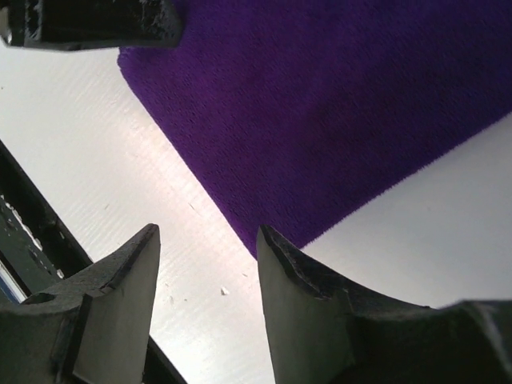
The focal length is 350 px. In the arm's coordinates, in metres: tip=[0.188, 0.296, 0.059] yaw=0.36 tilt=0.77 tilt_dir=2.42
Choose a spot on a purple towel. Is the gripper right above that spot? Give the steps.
Purple towel: pixel (311, 95)
Going straight down, the gripper lands at: (238, 208)
Offset right in the picture ~ 0.034 m
Offset up in the picture ~ 0.058 m
Picture right, in the arm's axes = (cos(yaw), sin(yaw)) = (cos(0.36), sin(0.36)) = (0.936, 0.352)
Picture up, in the arm's axes = (-sin(yaw), cos(yaw)) = (-0.352, 0.936)
Move = offset right * picture right + offset up * picture up = 0.034 * (0.936, 0.352) + 0.058 * (-0.352, 0.936) = (0.011, 0.066) m
New position = tip + move = (0.188, 0.296) + (0.011, 0.066) = (0.199, 0.362) m
Length of the move = sqrt(0.011**2 + 0.066**2) = 0.067 m
Lined up (within 0.02 m)? 0.067 >= 0.02, so no
